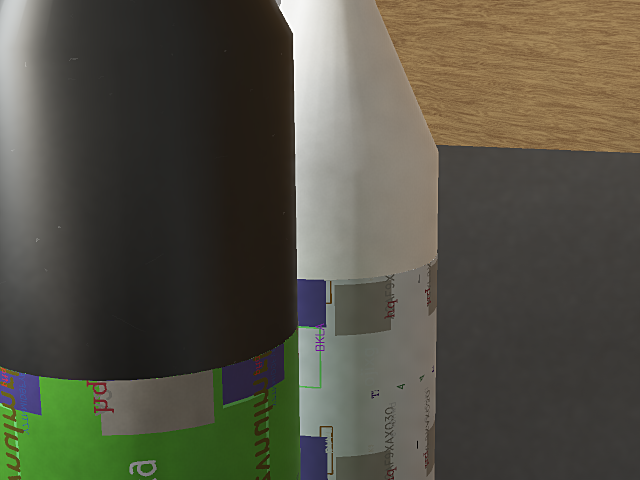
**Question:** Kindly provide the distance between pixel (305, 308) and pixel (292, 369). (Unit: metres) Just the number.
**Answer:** 0.073

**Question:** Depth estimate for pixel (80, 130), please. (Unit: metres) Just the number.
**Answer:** 0.258

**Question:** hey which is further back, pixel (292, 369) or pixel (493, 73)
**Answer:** pixel (493, 73)

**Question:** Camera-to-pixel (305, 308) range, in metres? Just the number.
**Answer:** 0.378

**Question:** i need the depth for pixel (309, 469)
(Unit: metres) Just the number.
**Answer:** 0.391

